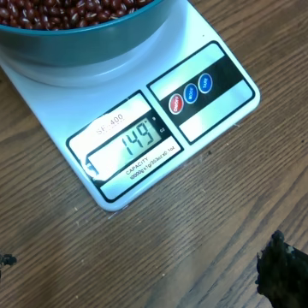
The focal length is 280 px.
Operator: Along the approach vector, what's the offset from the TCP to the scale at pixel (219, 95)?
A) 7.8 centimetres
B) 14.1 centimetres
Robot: B
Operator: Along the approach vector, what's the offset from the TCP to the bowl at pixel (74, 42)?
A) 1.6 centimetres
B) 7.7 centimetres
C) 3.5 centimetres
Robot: B
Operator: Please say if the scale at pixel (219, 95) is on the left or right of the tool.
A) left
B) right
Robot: B
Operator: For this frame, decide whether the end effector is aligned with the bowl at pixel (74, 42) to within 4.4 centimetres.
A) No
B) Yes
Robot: A
